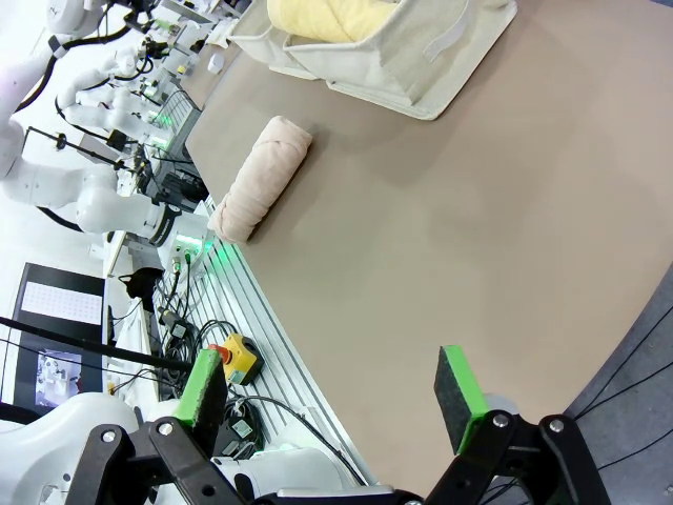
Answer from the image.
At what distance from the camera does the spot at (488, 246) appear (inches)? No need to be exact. 13 in
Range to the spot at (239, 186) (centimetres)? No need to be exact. 57 cm
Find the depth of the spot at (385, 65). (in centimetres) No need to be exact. 36 cm
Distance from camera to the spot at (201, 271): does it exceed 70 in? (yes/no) no
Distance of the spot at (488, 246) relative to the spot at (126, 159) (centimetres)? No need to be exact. 314 cm
